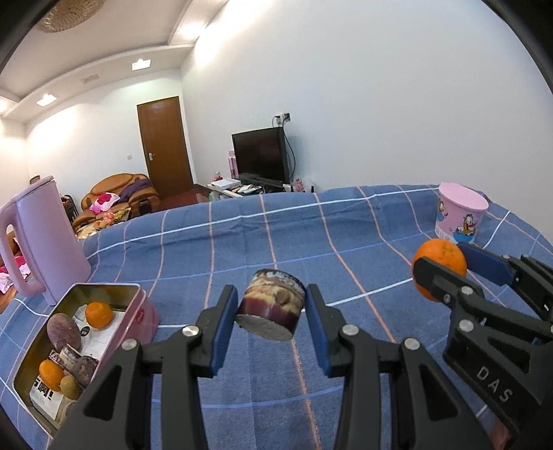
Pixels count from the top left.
measured depth of point 391,132:
0.869 meters
point 319,396 or point 213,151 in front:
point 319,396
point-to-point distance point 130,233–point 391,132:
1.162 meters
point 319,396 / point 181,166 distance:
4.402 meters
